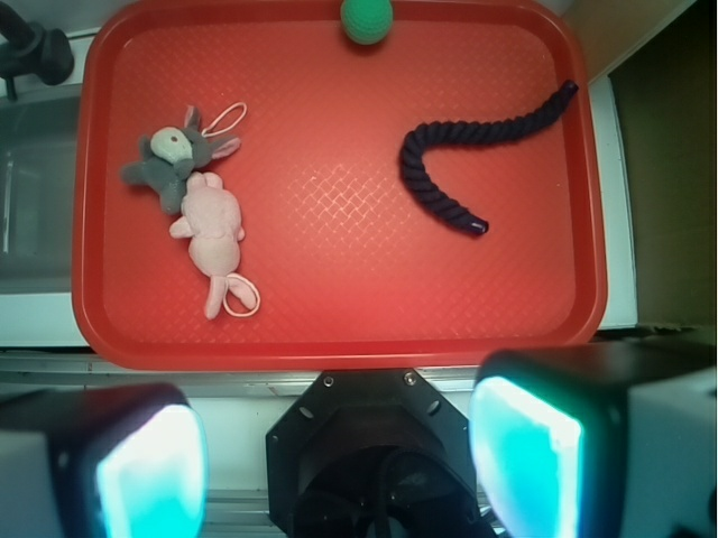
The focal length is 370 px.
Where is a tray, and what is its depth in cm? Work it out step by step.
Location: (337, 325)
Edges: (76, 185), (598, 185)
Size in pixels = 598 - 76 = 522 px
Real size: about 40.0 cm
Depth = focal length * real size / size in pixels = 370 * 40.0 / 522 = 28.4 cm
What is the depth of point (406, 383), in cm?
25.9
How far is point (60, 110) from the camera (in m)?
0.290
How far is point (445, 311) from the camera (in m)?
0.282
